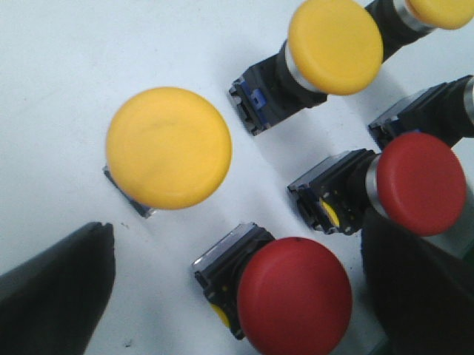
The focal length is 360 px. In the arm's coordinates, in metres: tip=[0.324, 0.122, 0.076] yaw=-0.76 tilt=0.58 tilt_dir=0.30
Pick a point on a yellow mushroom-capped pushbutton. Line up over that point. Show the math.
Yellow mushroom-capped pushbutton: pixel (443, 14)
Spot straight below the gripper: (236, 266)
Gap right in the image ≈ 0.086 m
Gap up in the image ≈ 0.101 m
Image right, in the arm's axes = (cos(yaw), sin(yaw)) = (cos(-0.76), sin(-0.76)) = (0.725, -0.689)
Image up, in the arm's axes = (-sin(yaw), cos(yaw)) = (0.689, 0.725)
Move = gap right * image right + gap up * image up = 0.086 * (0.725, -0.689) + 0.101 * (0.689, 0.725) = (0.132, 0.014) m
New position = tip + move = (0.324, 0.122) + (0.132, 0.014) = (0.456, 0.136) m
Length of the move = sqrt(0.132^2 + 0.014^2) = 0.133 m
Lined up before moving (within 0.02 m)? 0.133 >= 0.02, so no
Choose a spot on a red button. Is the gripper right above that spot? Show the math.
Red button: pixel (295, 296)
Spot straight below the gripper: (236, 266)
Gap right in the image ≈ 0.018 m
Gap up in the image ≈ -0.009 m
Image right, in the arm's axes = (cos(yaw), sin(yaw)) = (cos(-0.76), sin(-0.76)) = (0.725, -0.689)
Image up, in the arm's axes = (-sin(yaw), cos(yaw)) = (0.689, 0.725)
Move = gap right * image right + gap up * image up = 0.018 * (0.725, -0.689) + (-0.009) * (0.689, 0.725) = (0.007, -0.019) m
New position = tip + move = (0.324, 0.122) + (0.007, -0.019) = (0.331, 0.103) m
Length of the move = sqrt(0.007^2 + (-0.019)^2) = 0.02025 m
Lined up (within 0.02 m)? 0.02025 >= 0.02, so no
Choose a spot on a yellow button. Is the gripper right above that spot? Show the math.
Yellow button: pixel (170, 144)
Spot straight below the gripper: (236, 266)
Gap right in the image ≈ -0.024 m
Gap up in the image ≈ 0.037 m
Image right, in the arm's axes = (cos(yaw), sin(yaw)) = (cos(-0.76), sin(-0.76)) = (0.725, -0.689)
Image up, in the arm's axes = (-sin(yaw), cos(yaw)) = (0.689, 0.725)
Move = gap right * image right + gap up * image up = -0.024 * (0.725, -0.689) + 0.037 * (0.689, 0.725) = (0.008, 0.043) m
New position = tip + move = (0.324, 0.122) + (0.008, 0.043) = (0.332, 0.165) m
Length of the move = sqrt(0.008^2 + 0.043^2) = 0.044 m
Lined up (within 0.02 m)? 0.044 >= 0.02, so no
